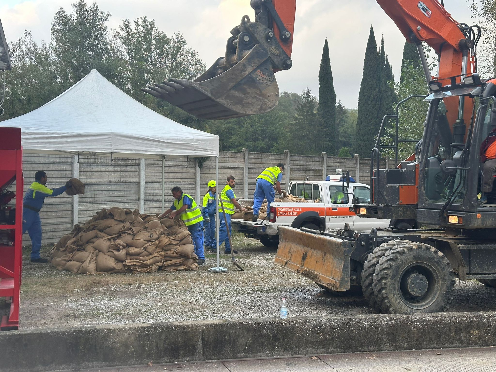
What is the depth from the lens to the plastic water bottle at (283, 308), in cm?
528.1
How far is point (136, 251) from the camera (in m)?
9.258
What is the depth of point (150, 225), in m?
9.766
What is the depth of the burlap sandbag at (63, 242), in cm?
985.9
